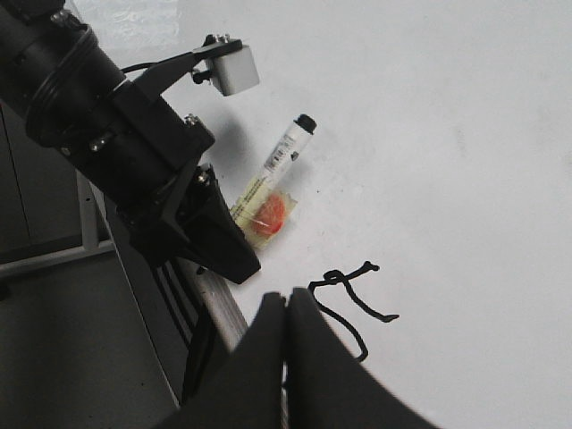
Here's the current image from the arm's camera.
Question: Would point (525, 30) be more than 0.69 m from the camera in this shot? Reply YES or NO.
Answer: NO

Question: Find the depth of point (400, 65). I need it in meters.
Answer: Approx. 0.313 m

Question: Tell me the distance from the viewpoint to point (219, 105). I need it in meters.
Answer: Approx. 0.384 m

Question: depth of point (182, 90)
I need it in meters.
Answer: Approx. 0.412 m

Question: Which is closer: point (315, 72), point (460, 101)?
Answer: Point (460, 101)

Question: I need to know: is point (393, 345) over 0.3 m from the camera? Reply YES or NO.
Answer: NO

